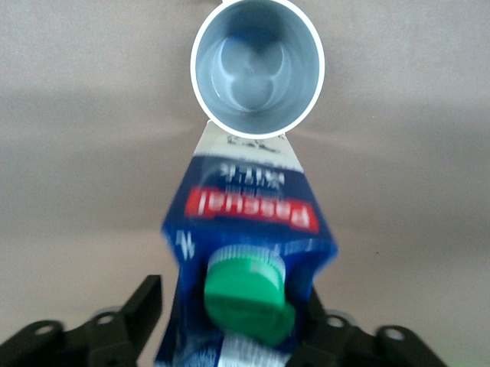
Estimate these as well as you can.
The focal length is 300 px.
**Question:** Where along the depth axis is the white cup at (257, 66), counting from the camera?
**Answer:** 10.4 inches.

